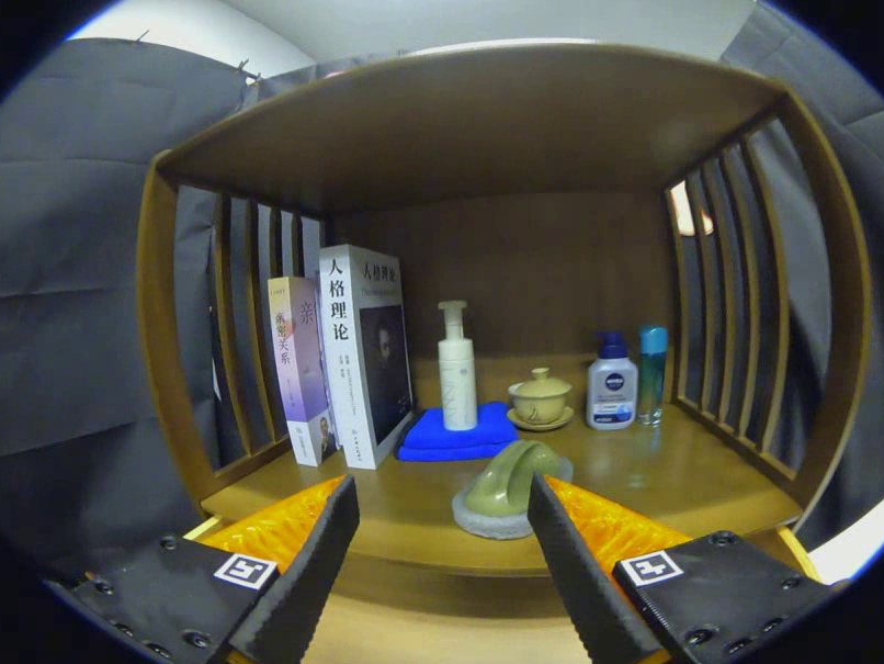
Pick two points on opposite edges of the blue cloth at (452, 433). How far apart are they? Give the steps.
True size ≈ 12.5 cm
Edge pixels: (405, 439), (514, 427)
Apparent size = sqrt((514 - 405)^2 + (439 - 427)^2) = 110 px
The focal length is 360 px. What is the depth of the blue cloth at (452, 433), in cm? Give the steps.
Distance = focal length * true size / apparent size = 360 * 12.5 / 110 = 40.9 cm
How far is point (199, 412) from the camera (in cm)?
70.7
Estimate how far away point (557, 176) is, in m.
0.41
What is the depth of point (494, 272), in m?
0.52
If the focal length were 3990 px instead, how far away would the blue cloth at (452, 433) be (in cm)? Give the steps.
Distance = focal length * true size / apparent size = 3990 * 12.5 / 110 = 453.4 cm
